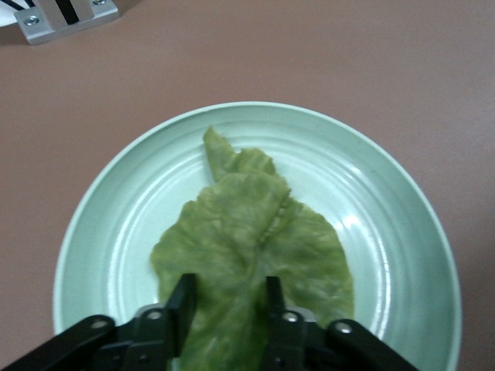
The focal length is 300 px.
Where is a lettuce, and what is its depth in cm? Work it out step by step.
Location: (244, 232)
Opposite edges: (210, 128), (267, 328)
Size in the image = sqrt((267 - 210)**2 + (328 - 128)**2) = 208 px
Actual size ~ 12.1 cm
Distance from the camera = focal length * actual size / size in the image = 300 * 12.1 / 208 = 17.5 cm
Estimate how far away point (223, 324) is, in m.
0.146
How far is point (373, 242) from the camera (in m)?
0.173
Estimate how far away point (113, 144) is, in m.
0.208
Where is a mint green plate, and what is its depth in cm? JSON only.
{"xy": [336, 170], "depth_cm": 19.0}
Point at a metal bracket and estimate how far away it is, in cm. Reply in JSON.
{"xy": [52, 19], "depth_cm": 24.9}
